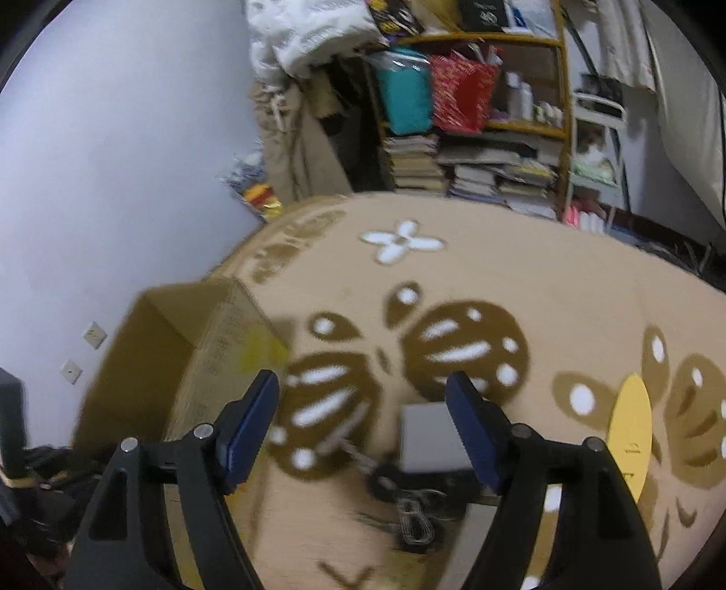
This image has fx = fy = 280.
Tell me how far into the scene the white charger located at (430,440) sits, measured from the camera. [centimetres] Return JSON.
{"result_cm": 16.5}
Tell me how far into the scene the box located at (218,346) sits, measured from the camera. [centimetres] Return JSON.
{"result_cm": 16.6}
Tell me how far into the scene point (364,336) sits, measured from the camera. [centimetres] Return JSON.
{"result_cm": 26.5}
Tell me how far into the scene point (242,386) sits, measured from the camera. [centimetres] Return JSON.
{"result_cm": 18.8}
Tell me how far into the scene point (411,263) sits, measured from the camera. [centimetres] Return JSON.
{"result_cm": 32.0}
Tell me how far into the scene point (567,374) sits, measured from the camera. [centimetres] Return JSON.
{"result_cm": 18.8}
